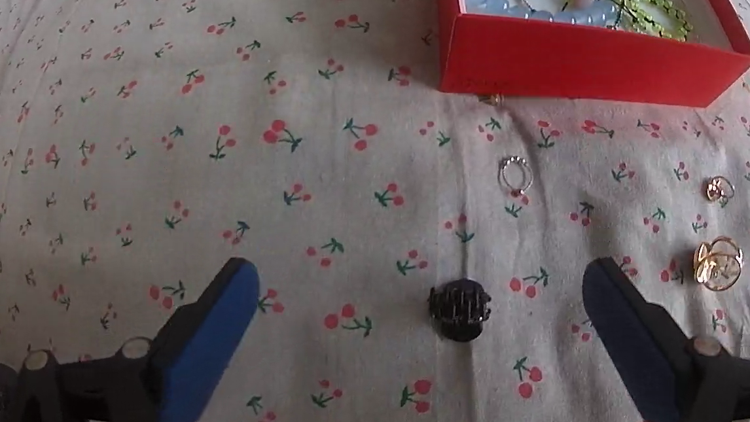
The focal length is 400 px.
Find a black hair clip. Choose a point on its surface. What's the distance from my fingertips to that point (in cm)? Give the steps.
Where the fingertips would meet: at (416, 256), depth ≈ 13.1 cm
Black hair clip: at (460, 311), depth ≈ 14.4 cm
Forward = object depth − fingertip depth = 14.4 − 13.1 = 1.3 cm
Right of the fingertips ≈ 1.6 cm
Down from the fingertips ≈ 2.5 cm
Straight-line distance = √(forward² + right² + down²) = √(1.3² + 1.6² + 2.5²) = 3.2 cm
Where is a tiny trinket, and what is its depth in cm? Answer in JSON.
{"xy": [517, 191], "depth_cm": 17.9}
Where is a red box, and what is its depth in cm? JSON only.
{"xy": [567, 61], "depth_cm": 17.6}
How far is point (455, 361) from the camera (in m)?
0.142
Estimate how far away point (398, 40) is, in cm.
21.0
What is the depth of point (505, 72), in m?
0.186
